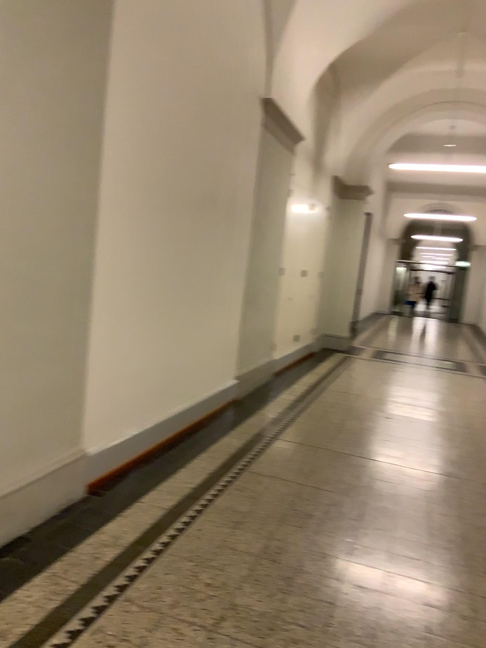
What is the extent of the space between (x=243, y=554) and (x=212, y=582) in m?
0.28

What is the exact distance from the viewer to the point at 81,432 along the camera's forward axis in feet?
9.64

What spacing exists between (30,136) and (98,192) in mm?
551

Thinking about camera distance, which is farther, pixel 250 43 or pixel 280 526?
pixel 250 43

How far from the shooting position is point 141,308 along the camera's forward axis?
11.2ft

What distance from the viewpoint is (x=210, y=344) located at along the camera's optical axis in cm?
455

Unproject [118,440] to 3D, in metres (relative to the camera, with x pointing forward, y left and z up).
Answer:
(3.35, 0.77, -0.77)

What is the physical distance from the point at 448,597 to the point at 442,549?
445 mm

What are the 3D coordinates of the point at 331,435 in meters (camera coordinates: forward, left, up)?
(4.64, -0.77, -1.02)

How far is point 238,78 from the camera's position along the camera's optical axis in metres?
4.36

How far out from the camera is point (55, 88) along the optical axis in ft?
7.86

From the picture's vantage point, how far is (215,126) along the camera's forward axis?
13.3 feet

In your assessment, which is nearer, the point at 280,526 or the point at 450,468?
the point at 280,526

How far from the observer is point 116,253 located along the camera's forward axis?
3.05 metres

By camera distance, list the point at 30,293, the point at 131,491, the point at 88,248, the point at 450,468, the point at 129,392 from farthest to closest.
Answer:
the point at 450,468, the point at 129,392, the point at 131,491, the point at 88,248, the point at 30,293

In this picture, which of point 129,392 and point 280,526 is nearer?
point 280,526

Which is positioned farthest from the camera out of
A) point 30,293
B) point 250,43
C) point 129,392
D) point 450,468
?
point 250,43

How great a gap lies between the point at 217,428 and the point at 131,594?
236 centimetres

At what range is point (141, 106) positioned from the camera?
307cm

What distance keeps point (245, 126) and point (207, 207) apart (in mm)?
1015

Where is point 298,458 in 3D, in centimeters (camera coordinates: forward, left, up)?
(402, -42, -106)

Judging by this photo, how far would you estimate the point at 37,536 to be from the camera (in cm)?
256

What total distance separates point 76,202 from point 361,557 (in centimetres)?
227
